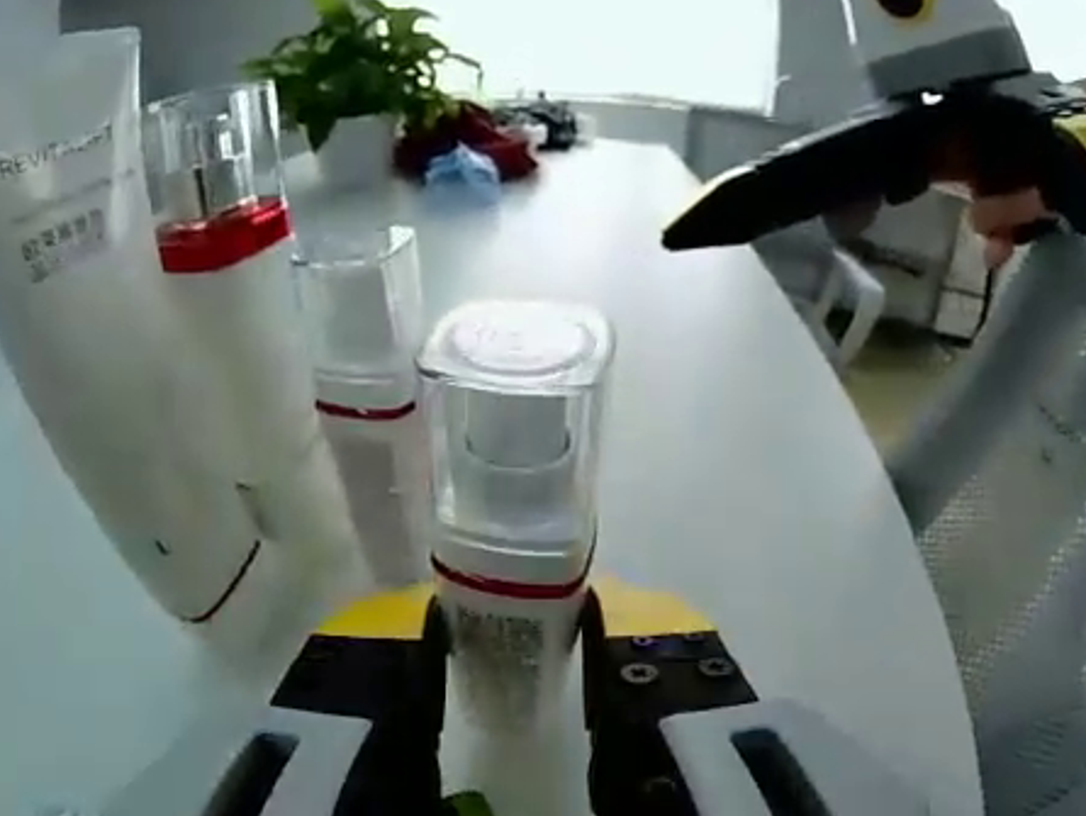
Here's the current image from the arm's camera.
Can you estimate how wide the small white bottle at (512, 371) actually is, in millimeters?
28 millimeters
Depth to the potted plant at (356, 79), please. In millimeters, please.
666 millimeters
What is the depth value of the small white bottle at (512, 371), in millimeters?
72 millimeters
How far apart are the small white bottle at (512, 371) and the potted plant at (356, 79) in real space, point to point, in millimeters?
767 millimeters
